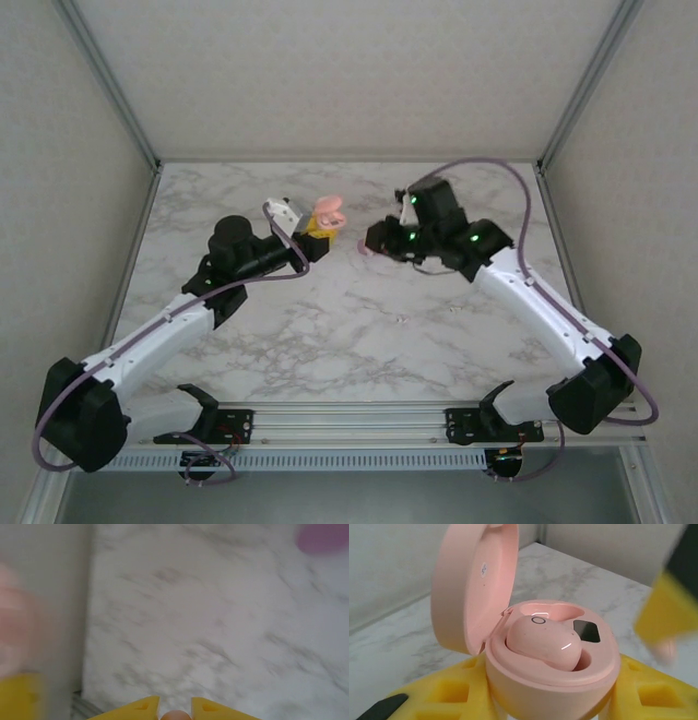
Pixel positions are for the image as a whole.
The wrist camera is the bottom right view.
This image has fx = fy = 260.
the seated earbud seen at (542, 643) → the open charging case seen at (551, 686) length ... 11mm
the seated earbud seen at (542, 643) longest dimension ... 21mm
